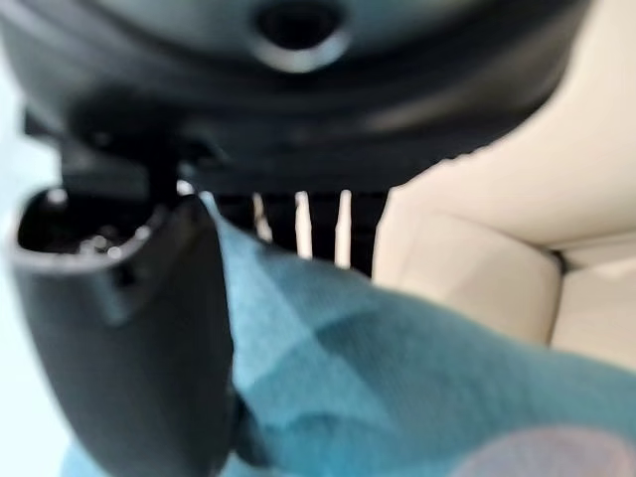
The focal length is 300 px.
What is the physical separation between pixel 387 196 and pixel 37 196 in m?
0.090

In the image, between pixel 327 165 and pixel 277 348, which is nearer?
pixel 327 165

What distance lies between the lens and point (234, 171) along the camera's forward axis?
0.069 metres

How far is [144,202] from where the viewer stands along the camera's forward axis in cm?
6.0

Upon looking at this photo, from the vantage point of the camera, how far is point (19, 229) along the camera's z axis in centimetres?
6.1

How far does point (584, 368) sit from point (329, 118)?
111mm

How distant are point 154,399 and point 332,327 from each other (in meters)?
0.050

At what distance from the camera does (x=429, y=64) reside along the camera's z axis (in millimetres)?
50

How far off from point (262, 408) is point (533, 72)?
0.337 feet

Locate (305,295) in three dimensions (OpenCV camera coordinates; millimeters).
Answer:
(-4, 15, 97)

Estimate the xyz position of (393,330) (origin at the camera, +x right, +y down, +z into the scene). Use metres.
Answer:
(0.024, 0.026, 0.095)

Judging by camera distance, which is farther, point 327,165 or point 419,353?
point 419,353

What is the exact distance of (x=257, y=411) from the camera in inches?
3.53

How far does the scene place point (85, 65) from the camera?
0.048 m

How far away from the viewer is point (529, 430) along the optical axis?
84 mm

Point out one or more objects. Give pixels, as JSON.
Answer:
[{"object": "cushion", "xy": [397, 387]}]

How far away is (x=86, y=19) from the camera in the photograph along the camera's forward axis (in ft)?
0.138
